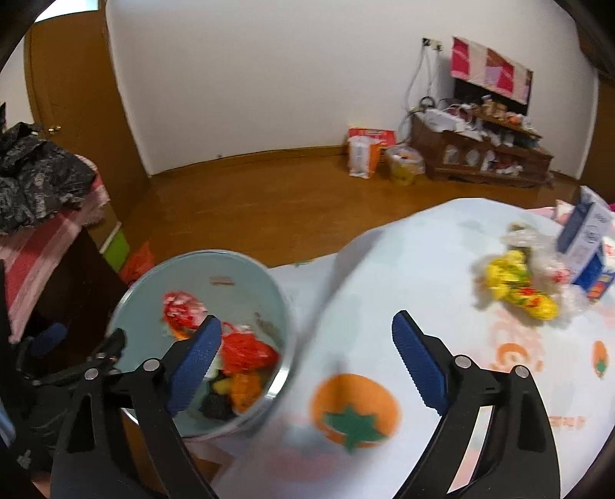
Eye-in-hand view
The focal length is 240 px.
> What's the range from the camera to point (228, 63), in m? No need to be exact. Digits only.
1.26
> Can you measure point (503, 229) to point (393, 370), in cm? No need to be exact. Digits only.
26
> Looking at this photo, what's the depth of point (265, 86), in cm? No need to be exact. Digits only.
143
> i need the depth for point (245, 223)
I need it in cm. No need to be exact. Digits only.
132
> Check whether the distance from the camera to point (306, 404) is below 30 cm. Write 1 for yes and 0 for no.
1
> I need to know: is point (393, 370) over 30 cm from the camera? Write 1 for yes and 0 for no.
0
